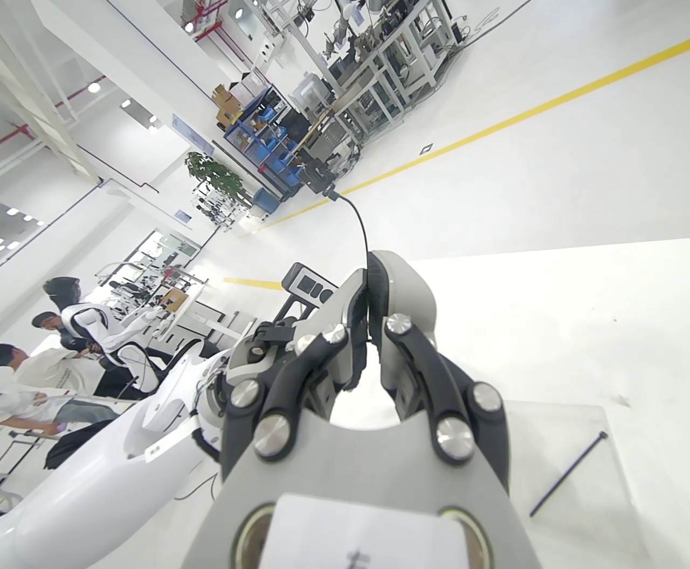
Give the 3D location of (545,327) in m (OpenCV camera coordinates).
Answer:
(0.217, 0.074, 0.289)

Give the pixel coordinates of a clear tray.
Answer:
(604, 410)

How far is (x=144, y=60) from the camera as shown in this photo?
12.640 ft

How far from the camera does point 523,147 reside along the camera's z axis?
1546mm

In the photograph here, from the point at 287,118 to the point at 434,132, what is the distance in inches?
120.82

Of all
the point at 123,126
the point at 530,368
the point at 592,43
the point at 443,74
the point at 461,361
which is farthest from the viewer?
the point at 123,126

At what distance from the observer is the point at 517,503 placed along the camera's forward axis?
22.1 centimetres

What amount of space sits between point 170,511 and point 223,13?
306.67 inches

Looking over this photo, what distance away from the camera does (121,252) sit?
516.1cm

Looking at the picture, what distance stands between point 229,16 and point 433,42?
457.4 cm

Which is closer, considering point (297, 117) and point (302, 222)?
point (302, 222)

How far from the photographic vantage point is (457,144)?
6.871ft

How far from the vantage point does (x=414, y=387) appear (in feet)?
0.247

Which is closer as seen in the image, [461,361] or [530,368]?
[530,368]

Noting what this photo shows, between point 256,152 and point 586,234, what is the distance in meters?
5.294

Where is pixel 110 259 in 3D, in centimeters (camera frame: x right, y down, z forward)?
(-534.7, -14.1, 503.3)

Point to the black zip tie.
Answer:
(360, 221)

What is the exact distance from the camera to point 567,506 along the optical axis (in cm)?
20.2

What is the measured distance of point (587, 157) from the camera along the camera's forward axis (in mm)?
1211
